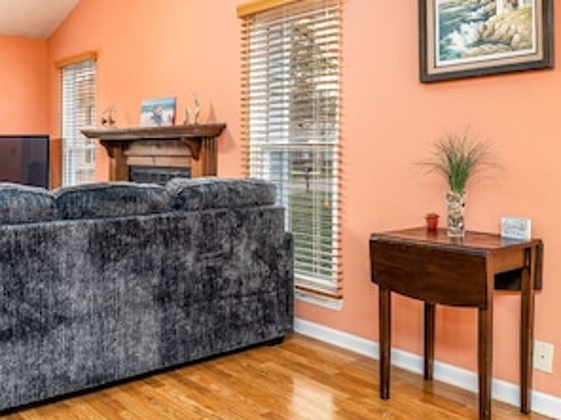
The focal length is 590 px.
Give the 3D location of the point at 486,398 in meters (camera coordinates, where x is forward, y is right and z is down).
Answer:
(2.38, 0.77, 0.70)

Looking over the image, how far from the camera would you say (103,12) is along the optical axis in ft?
18.3

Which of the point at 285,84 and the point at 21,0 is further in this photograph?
the point at 21,0

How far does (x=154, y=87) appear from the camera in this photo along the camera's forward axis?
4.95m

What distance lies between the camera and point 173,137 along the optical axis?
4528mm

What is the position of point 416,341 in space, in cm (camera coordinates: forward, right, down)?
(314, 68, 66)

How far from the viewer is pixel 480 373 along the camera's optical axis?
2.38 m

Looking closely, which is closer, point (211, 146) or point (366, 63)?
point (366, 63)

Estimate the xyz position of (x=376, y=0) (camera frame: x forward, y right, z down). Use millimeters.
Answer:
(3164, 516, -1144)

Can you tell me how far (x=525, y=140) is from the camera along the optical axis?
8.65ft

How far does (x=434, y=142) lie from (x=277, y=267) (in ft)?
3.62

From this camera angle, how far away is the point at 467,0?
274 cm

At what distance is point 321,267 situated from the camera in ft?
12.0

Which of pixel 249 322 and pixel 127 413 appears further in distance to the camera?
pixel 249 322

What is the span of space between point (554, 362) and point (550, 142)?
920mm

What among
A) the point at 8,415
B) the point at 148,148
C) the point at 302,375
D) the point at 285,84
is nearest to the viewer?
the point at 8,415

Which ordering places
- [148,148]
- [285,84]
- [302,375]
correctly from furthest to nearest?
[148,148]
[285,84]
[302,375]

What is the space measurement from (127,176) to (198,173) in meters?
1.09

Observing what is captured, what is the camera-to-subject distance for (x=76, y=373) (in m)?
2.60

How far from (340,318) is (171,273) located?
1115mm

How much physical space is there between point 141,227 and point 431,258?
129cm

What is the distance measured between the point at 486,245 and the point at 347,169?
45.0 inches

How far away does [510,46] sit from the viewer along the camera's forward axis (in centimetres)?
263
